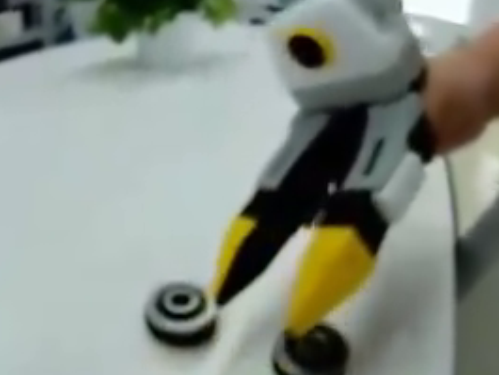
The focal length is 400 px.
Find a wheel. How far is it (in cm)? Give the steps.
Position in the image: (179, 313)
Endpoints: (145, 315), (215, 315)
Size in pixels = 215 - 145 = 70 px
Actual size: about 4.0 cm
Depth = focal length * actual size / size in pixels = 400 * 4.0 / 70 = 22.9 cm
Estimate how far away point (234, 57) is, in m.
0.988
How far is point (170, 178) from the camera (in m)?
0.398
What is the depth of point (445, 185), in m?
0.421
